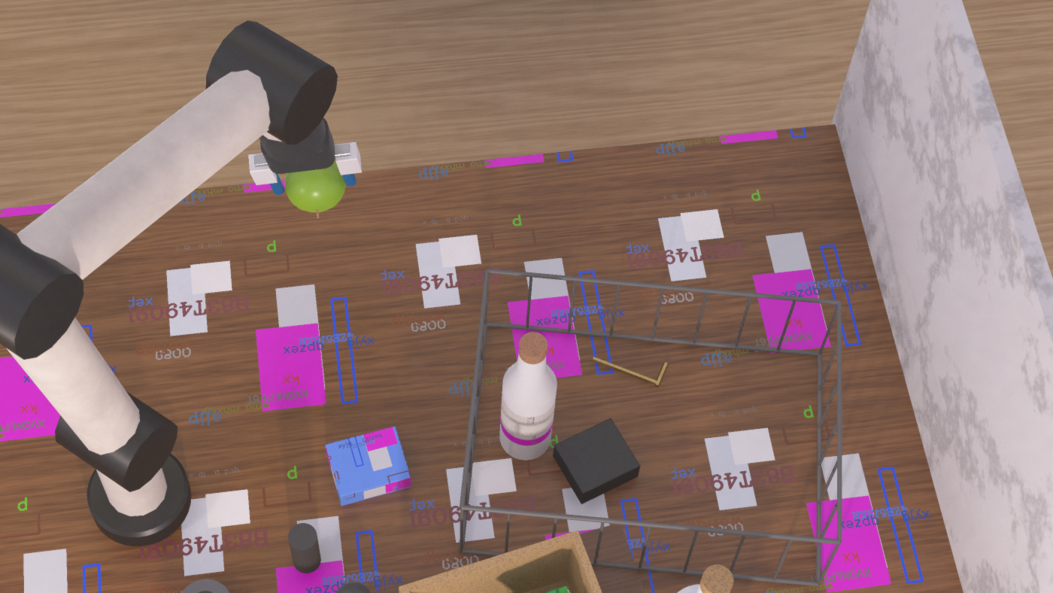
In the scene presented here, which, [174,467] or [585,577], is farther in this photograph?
[174,467]

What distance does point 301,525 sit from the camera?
78.92 inches

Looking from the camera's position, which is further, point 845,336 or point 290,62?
point 845,336

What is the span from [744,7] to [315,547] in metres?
1.766

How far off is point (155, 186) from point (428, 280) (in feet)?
2.113

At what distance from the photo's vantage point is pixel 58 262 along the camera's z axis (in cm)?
156.8

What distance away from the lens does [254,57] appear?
1728mm

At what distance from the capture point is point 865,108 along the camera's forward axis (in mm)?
2241

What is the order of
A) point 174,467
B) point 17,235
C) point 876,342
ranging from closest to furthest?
point 17,235
point 174,467
point 876,342

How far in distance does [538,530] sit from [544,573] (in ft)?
0.267

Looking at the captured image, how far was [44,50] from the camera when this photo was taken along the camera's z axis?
3328 millimetres

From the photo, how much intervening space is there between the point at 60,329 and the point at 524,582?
65.1 centimetres

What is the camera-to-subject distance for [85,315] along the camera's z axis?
220.1 cm

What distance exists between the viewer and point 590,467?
82.40 inches

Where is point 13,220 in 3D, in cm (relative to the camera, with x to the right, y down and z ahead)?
(-63.1, -9.4, 226.2)

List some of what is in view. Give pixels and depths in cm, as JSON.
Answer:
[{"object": "box", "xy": [596, 460], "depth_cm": 209.7}, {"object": "cylinder", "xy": [304, 548], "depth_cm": 199.2}]

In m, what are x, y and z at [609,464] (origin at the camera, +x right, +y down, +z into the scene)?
(0.095, 0.192, 2.096)

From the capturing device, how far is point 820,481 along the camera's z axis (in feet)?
6.969
